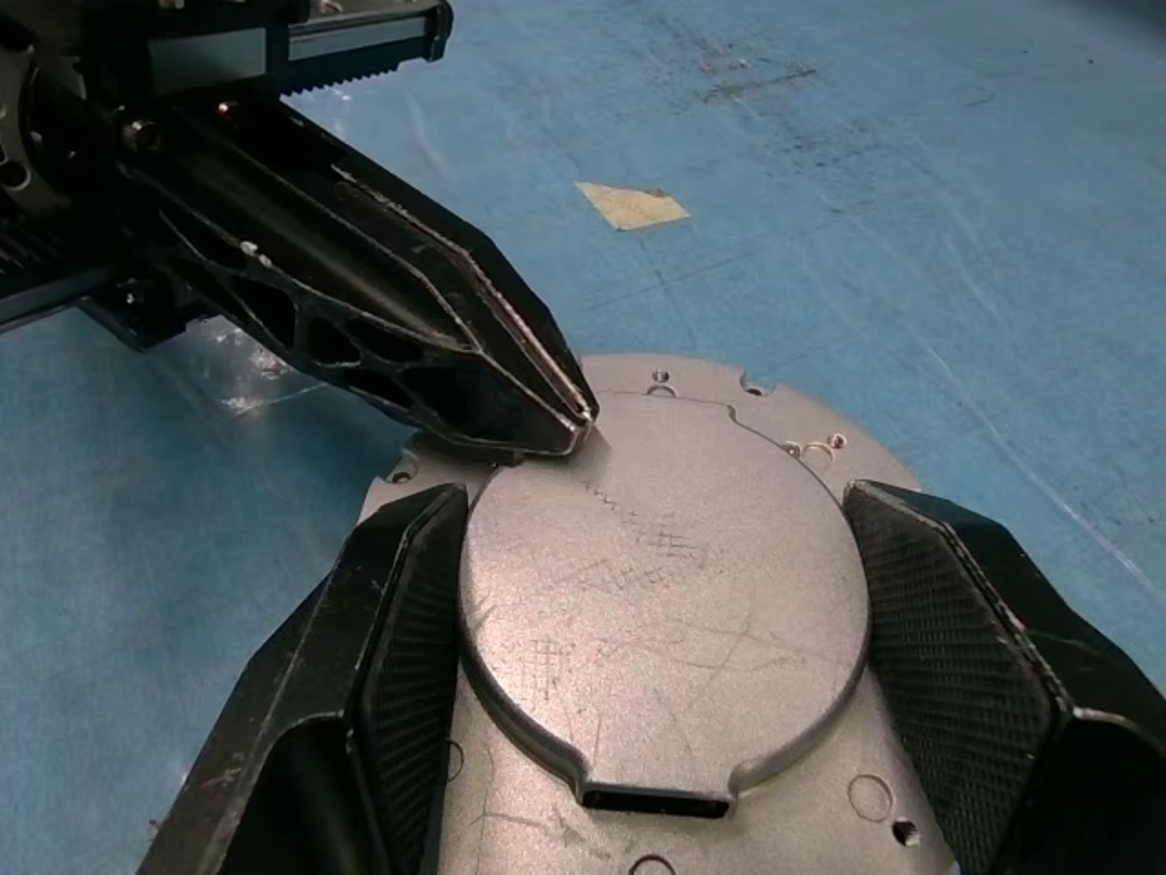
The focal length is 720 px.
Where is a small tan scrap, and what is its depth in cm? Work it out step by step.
Pixel: (631, 206)
Endpoints: (592, 205), (690, 216)
Size in pixels = sqrt((690 - 592)^2 + (216 - 205)^2) = 99 px
Real size ≈ 3.1 cm
Depth = focal length * real size / size in pixels = 720 * 3.1 / 99 = 22.5 cm
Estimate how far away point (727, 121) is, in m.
0.271
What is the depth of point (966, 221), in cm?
23.4
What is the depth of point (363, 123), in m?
0.254
